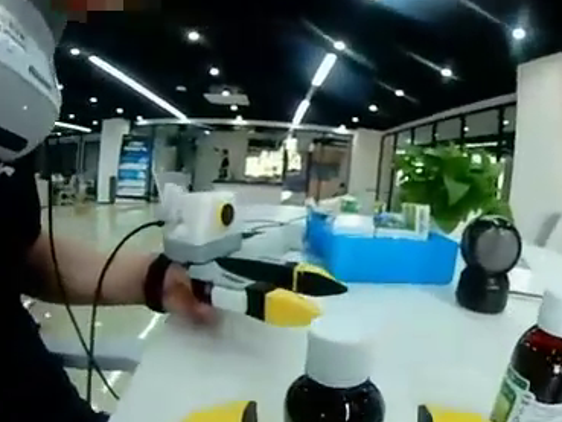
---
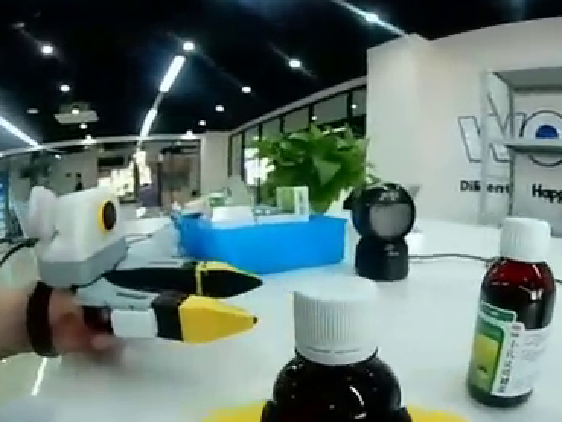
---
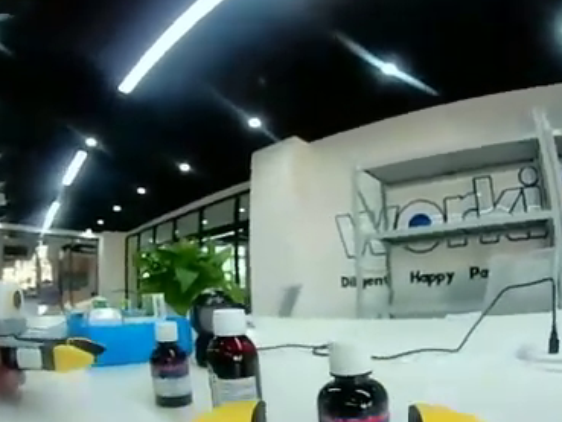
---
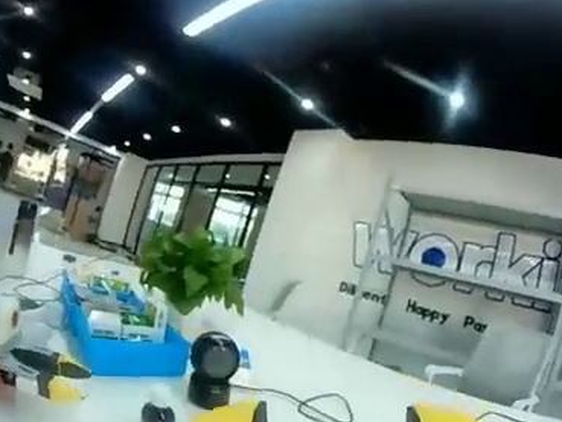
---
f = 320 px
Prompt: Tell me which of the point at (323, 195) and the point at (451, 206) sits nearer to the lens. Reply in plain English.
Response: That's the point at (451, 206).

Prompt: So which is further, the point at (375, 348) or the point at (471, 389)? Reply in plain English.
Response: The point at (375, 348), it's more distant.

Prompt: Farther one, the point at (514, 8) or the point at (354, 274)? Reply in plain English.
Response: My answer is the point at (354, 274).

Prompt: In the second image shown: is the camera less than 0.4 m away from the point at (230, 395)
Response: yes

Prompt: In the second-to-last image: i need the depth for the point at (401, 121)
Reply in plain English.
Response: Maybe 3.00 m.

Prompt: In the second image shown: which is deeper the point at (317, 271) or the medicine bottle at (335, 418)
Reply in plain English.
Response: The point at (317, 271) is the farther one.

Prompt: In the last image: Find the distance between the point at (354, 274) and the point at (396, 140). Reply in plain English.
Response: Somewhere around 1.49 m.

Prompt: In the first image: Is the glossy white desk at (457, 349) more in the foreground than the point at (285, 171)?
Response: yes

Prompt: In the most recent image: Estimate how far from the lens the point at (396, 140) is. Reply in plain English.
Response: I'd estimate 3.22 m.

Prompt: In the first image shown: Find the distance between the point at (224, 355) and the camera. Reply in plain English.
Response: Estimated at 0.28 m.

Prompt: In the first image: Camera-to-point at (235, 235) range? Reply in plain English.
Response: About 0.34 m from the camera.

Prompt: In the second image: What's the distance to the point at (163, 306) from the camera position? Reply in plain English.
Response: The point at (163, 306) sits about 0.19 m away.

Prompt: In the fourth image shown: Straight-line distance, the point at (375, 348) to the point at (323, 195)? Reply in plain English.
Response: I get 1.60 m.

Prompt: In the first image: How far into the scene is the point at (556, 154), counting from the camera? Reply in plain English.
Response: It's roughly 2.20 m from the lens.

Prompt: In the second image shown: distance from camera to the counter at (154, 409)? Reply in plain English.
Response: Its depth is about 0.17 m.

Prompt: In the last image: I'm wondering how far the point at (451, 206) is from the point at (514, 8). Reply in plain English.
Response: Best guess: 1.66 m.

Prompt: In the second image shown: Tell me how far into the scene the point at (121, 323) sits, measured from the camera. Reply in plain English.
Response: I'd estimate 0.19 m.

